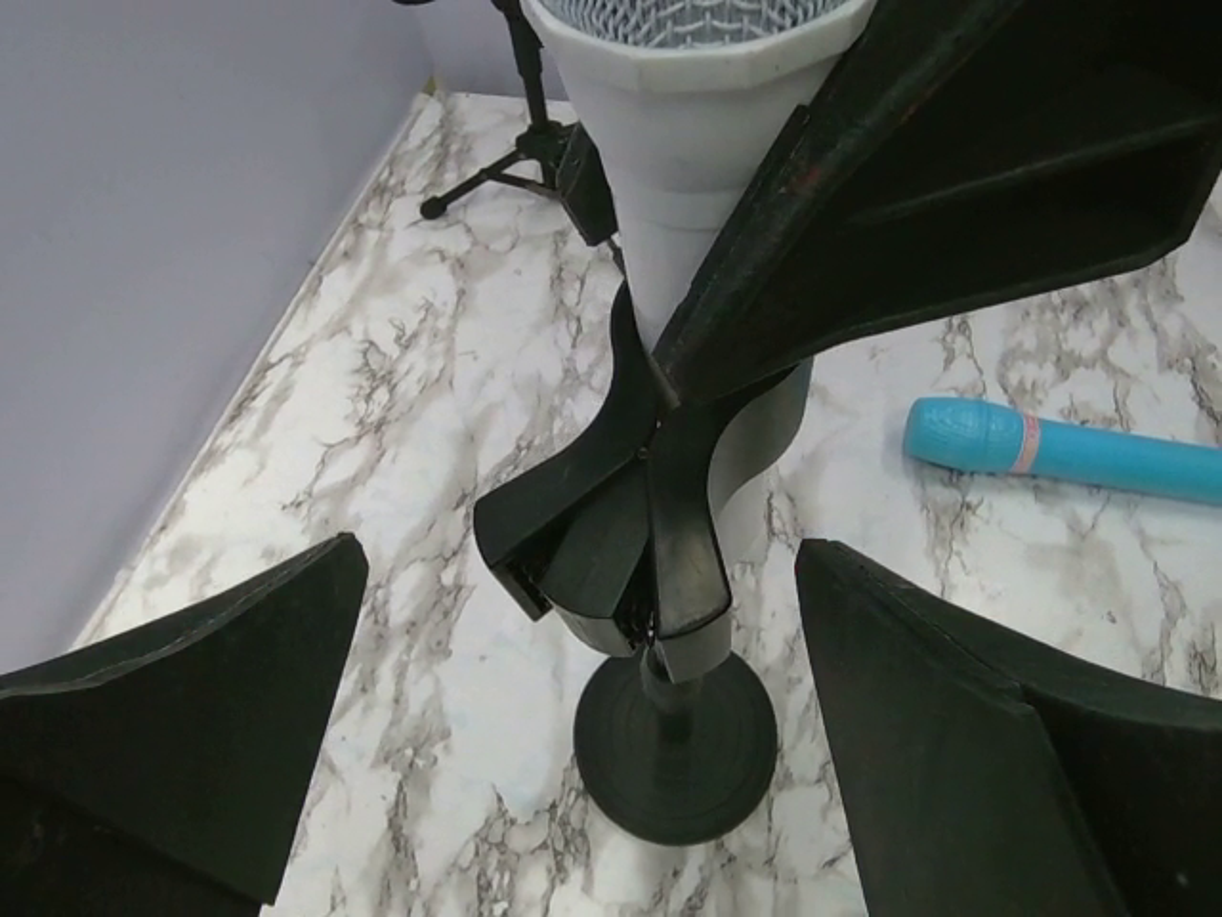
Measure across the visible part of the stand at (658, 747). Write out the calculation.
Real size ≈ 10.7 cm
Opposite edges: (575, 751), (775, 743)
Size in pixels = √((775 - 575)² + (751 - 743)²) = 200 px
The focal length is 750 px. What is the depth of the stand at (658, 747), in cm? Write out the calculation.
Depth = focal length · real size / size in pixels = 750 · 10.7 / 200 = 40.1 cm
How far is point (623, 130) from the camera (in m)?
0.104
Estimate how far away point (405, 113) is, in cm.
72.6
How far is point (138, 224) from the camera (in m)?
0.468
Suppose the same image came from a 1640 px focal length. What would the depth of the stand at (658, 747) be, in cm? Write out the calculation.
Depth = focal length · real size / size in pixels = 1640 · 10.7 / 200 = 87.7 cm
